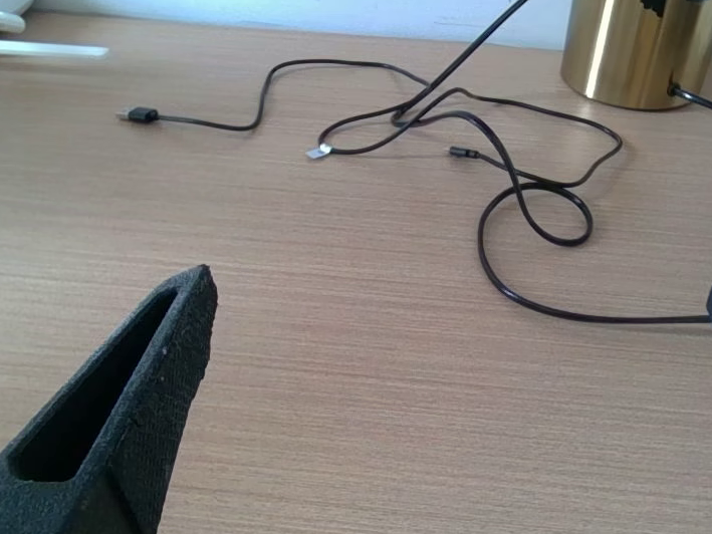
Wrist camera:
(1) Of the two, the spot at (624, 430) and the spot at (96, 429), which one is farther back?
Solution: The spot at (624, 430).
(2) What's the spatial distance between the spot at (96, 429) and the spot at (48, 94)?
Solution: 531 millimetres.
(3) please estimate depth for the spot at (413, 463)
Solution: 273 millimetres.
